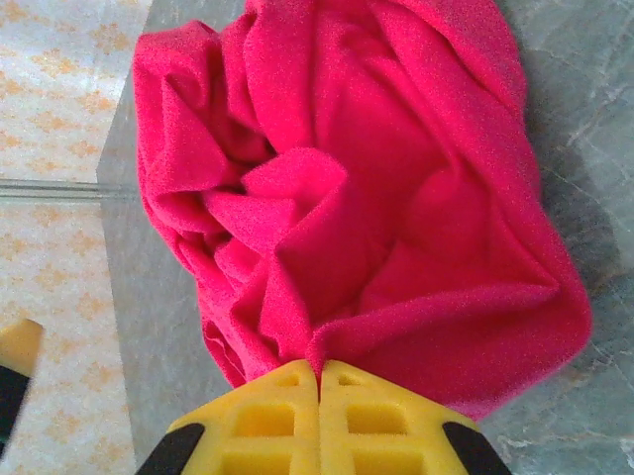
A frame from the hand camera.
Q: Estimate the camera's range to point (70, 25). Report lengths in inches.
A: It's roughly 20.6 in from the lens.
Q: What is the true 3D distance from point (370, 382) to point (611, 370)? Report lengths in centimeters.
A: Somewhere around 11.9 cm.
